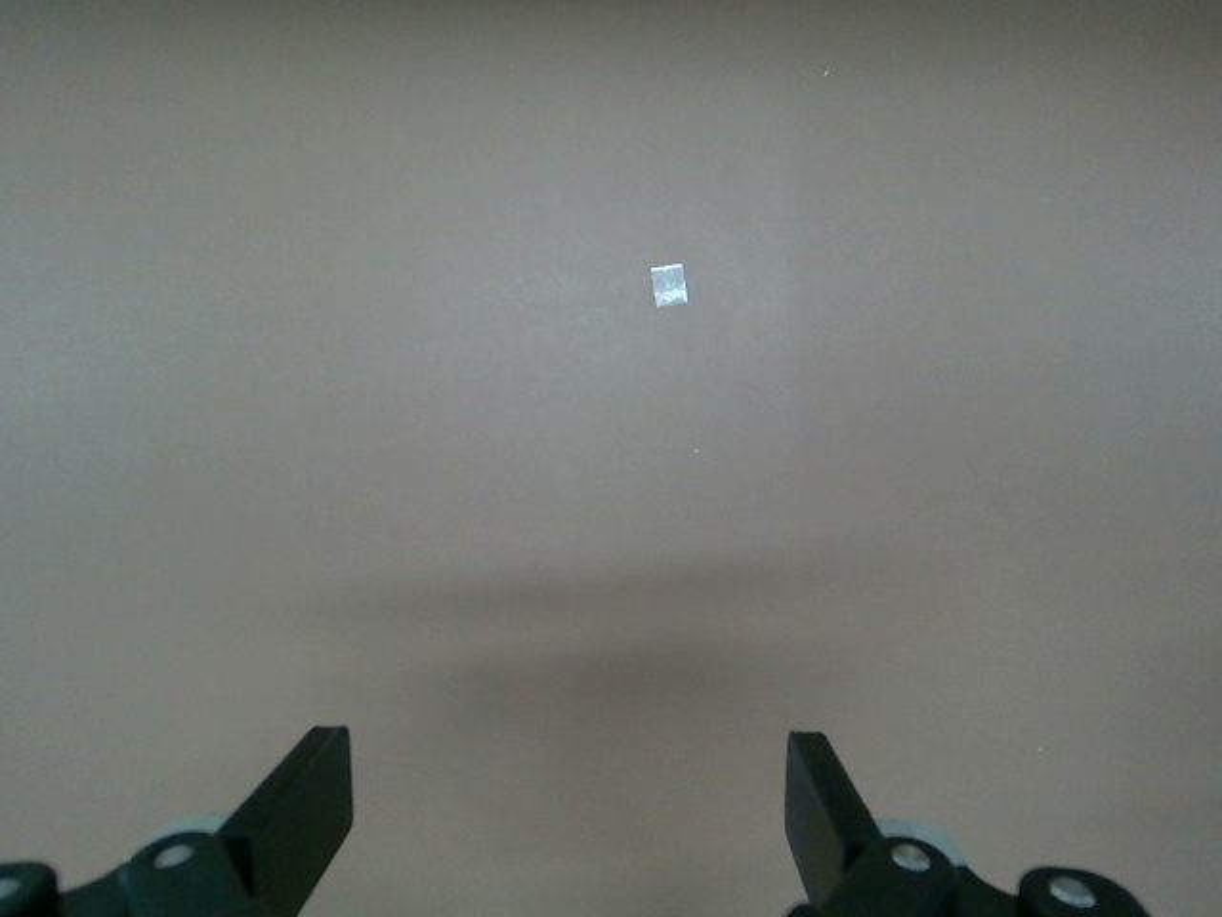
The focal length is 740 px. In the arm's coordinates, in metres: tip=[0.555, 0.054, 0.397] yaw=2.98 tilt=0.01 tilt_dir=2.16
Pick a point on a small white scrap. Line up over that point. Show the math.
Small white scrap: at (669, 277)
Spot straight below the gripper: (601, 498)
Error right in the picture ≈ 0.054 m
Error up in the picture ≈ 0.165 m
Picture right, in the arm's axes = (cos(yaw), sin(yaw)) = (cos(2.98), sin(2.98)) = (-0.987, 0.161)
Picture up, in the arm's axes = (-sin(yaw), cos(yaw)) = (-0.161, -0.987)
Move = error right · picture right + error up · picture up = 0.054 · (-0.987, 0.161) + 0.165 · (-0.161, -0.987) = (-0.080, -0.154) m
Goal = tip + move = (0.555, 0.054) + (-0.080, -0.154) = (0.475, -0.100) m
Length of the move = √((-0.080)² + (-0.154)²) = 0.174 m
Lined up before moving (within 0.02 m)? 0.174 ≥ 0.02, so no
